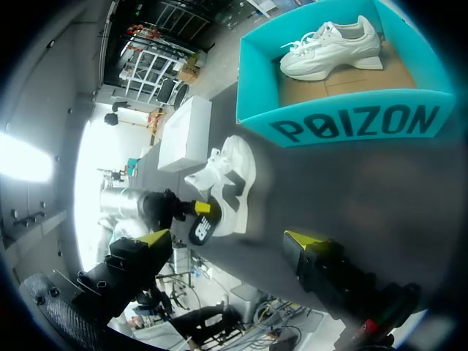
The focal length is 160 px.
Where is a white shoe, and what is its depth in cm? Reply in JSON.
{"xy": [228, 175], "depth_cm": 39.6}
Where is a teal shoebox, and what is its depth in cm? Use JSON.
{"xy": [340, 120], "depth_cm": 17.5}
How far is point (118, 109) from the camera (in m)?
3.599
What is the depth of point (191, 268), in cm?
198.2
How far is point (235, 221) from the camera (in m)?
0.388
